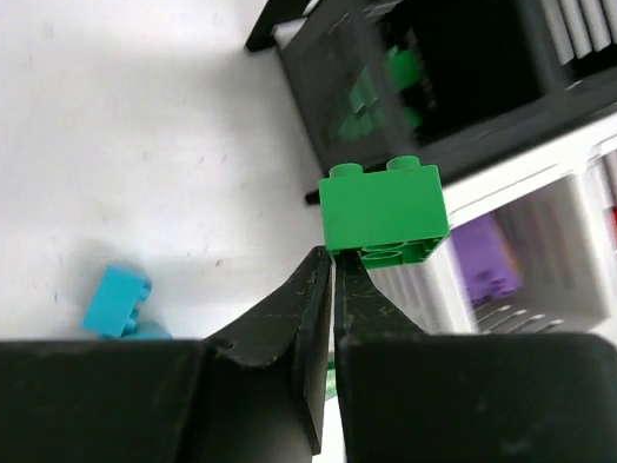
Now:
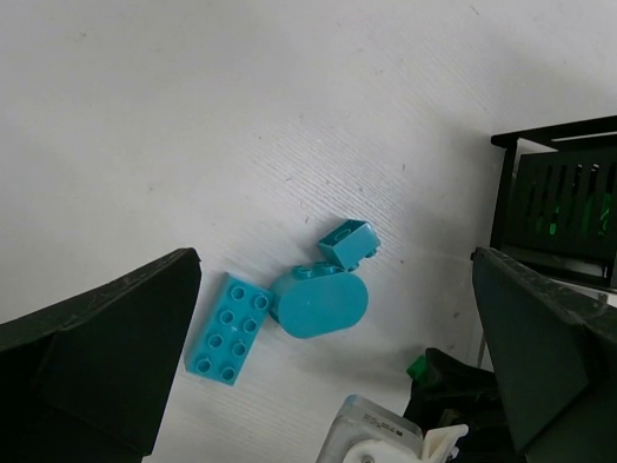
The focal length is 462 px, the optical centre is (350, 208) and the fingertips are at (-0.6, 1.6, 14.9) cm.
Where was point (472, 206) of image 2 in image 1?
[272, 143]
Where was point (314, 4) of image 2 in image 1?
out of view
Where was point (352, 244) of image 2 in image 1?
[105, 305]
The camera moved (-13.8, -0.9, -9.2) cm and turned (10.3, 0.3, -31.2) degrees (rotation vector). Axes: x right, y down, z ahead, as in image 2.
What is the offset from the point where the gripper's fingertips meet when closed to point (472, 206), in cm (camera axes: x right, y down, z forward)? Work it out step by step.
Match in image 1: (272, 143)
Lens distortion: small
Without the rotation = (272, 143) rotated by (-10.3, -0.3, 31.2) degrees = (293, 191)
Shift in x = 293 - 472 = -179 px
Pixels from centre = 293 - 350 = -57 px
Depth = (focal length × move right - pixels from centre × move ahead) / shift = (462 × (-13.8) - (-57) × (-9.2)) / (-179) = (-6375.6 - 524.4) / (-179) = -6900 / (-179) = 38.5 cm
Right of the camera = (x - centre x) × depth / focal length = (472 - 350) × 38.5 / 462 = 10.2 cm
Down from the camera = (y - centre y) × depth / focal length = (206 - 208) × 38.5 / 462 = -0.2 cm
From the fingertips = (right, down, depth) - fingertips = (10.2, -0.2, 38.5) - (-0.6, 1.6, 14.9) = (10.8, -1.8, 23.6) cm
If I closed now, would that point be between the fingertips? no
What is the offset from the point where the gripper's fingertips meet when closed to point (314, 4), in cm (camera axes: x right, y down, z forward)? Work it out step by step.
Match in image 1: out of view, so can't triangulate
Depth by eye ≈ 32.4 cm
Right of the camera = (x - centre x) × depth / focal length = (314 - 350) × 32.4 / 462 = -2.5 cm
Down from the camera = (y - centre y) × depth / focal length = (4 - 208) × 32.4 / 462 = -14.3 cm
From the fingertips = (right, down, depth) - fingertips = (-2.5, -14.3, 32.4) - (-0.6, 1.6, 14.9) = (-1.9, -15.9, 17.5) cm
If I closed now, would that point be between the fingertips? no
